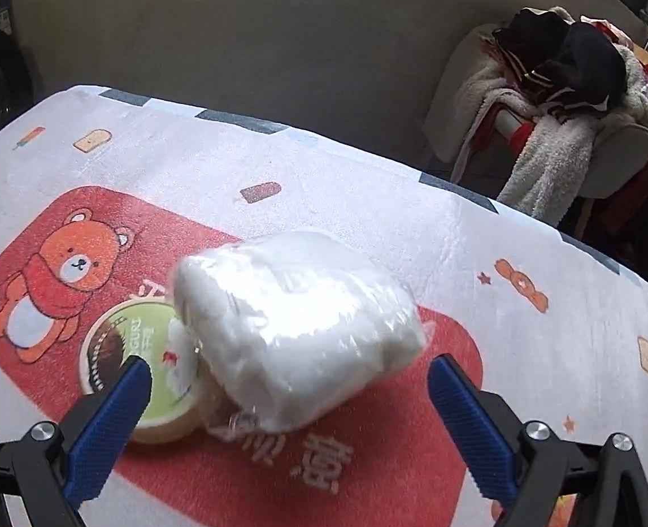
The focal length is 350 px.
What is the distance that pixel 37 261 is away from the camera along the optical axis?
8.11 inches

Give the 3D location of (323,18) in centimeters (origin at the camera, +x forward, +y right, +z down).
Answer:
(79.1, 1.5, -67.4)

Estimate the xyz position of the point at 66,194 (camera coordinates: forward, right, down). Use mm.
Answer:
(256, -239, -65)

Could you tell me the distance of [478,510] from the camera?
147 mm

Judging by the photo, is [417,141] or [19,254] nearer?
[19,254]

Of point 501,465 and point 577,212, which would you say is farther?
point 577,212

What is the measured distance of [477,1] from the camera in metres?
0.743

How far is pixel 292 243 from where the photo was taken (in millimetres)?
174

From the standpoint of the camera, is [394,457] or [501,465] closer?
[501,465]

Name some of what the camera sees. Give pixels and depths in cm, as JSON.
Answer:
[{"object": "mat", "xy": [488, 240], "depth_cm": 29.3}]

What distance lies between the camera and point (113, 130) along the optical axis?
331 millimetres

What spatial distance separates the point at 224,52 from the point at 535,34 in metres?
0.864

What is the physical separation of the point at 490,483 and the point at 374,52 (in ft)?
3.492

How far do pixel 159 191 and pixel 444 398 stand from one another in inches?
10.65

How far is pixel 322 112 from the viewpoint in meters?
1.032

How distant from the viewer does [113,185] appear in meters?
0.272

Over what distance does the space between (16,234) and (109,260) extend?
11.7 centimetres

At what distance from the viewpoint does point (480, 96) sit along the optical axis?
2.508 feet
